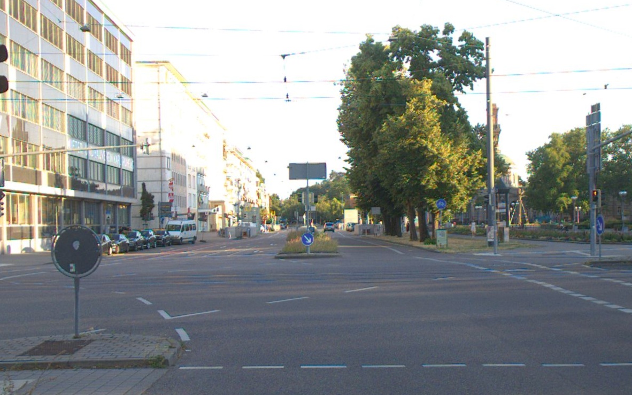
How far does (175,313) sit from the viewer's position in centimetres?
1576

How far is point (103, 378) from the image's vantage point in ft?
30.1

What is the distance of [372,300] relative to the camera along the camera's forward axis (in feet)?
58.2

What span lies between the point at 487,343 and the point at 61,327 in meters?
6.93

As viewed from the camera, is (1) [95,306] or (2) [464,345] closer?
(2) [464,345]

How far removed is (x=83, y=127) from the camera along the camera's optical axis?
79.6m

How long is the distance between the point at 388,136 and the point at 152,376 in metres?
51.7

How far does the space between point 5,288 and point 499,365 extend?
1702cm

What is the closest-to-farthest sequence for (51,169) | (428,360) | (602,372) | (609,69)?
1. (602,372)
2. (428,360)
3. (609,69)
4. (51,169)

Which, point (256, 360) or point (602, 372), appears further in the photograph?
point (256, 360)

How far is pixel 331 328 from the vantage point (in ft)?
43.7

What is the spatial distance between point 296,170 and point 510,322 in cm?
3266

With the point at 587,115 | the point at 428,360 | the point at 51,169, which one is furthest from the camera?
the point at 51,169

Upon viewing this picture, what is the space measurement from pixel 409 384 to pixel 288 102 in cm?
2097

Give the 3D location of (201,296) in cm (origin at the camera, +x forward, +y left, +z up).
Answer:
(1887, 250, -206)

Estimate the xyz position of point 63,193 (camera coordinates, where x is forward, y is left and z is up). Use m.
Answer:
(71.55, 20.80, 0.34)

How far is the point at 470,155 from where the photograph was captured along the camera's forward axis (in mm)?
60161

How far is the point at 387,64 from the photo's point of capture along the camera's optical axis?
68869 millimetres

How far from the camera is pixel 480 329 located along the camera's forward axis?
43.0 ft

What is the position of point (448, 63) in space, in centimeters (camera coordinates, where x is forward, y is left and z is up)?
(6605, -1011, 972)

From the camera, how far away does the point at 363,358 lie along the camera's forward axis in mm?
10308

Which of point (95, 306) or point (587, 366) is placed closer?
point (587, 366)

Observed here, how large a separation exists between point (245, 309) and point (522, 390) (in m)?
8.53
